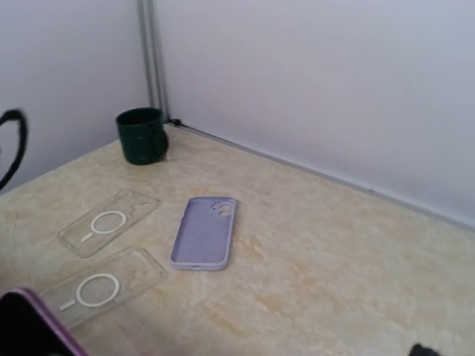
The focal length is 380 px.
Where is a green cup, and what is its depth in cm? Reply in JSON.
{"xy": [144, 140], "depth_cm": 67.6}
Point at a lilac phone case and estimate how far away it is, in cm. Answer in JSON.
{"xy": [202, 246], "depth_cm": 49.9}
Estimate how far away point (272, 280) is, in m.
0.446
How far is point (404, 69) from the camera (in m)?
0.503
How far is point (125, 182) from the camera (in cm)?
65.7
